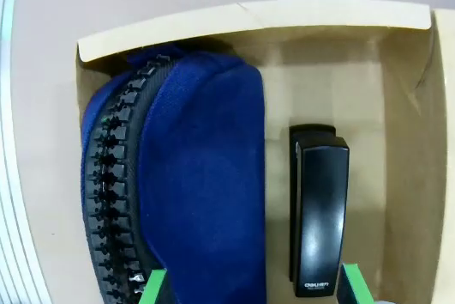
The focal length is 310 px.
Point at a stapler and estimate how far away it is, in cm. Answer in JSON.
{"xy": [320, 217], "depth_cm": 18.4}
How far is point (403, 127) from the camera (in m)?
0.18
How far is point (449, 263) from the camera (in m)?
0.14
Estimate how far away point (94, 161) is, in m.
0.13
